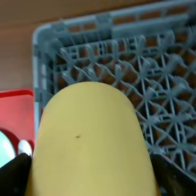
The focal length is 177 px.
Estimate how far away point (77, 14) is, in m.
0.47
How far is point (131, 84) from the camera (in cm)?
40.3
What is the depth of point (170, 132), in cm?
36.2
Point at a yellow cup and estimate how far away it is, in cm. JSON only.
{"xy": [90, 135], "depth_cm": 7.6}
